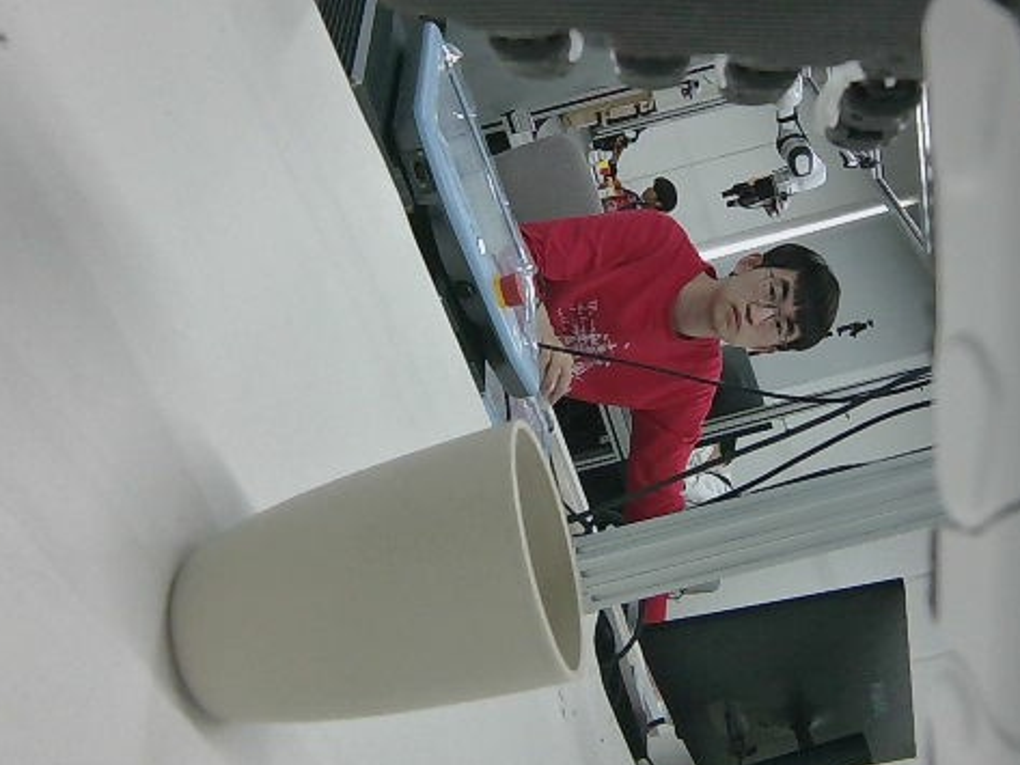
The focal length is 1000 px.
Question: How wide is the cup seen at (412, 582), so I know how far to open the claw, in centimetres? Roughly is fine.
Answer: 6 centimetres.

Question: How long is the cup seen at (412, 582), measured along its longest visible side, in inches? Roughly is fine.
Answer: 4 inches.

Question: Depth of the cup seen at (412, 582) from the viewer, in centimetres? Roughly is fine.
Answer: 23 centimetres.

